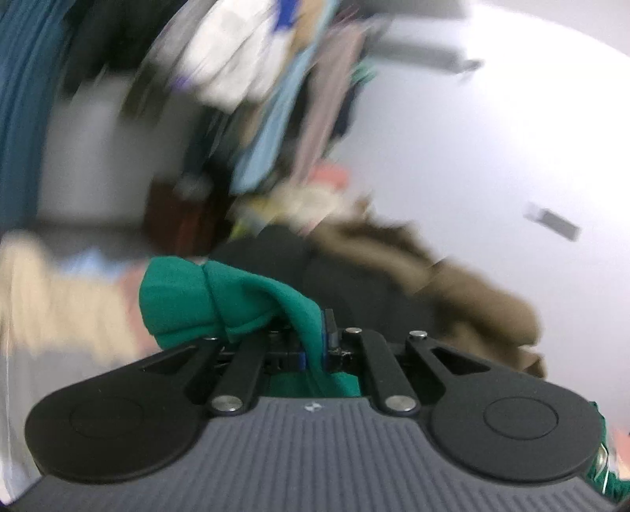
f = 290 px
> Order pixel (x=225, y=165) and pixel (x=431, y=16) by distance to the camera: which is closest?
Pixel (x=225, y=165).
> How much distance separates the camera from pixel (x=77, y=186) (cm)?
133.8 centimetres.
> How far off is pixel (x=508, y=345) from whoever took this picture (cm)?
41.9 centimetres.
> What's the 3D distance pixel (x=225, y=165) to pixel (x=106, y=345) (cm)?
109.0 centimetres.
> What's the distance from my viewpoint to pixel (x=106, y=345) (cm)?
28.3 centimetres.
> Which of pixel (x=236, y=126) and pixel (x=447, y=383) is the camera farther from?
Pixel (x=236, y=126).
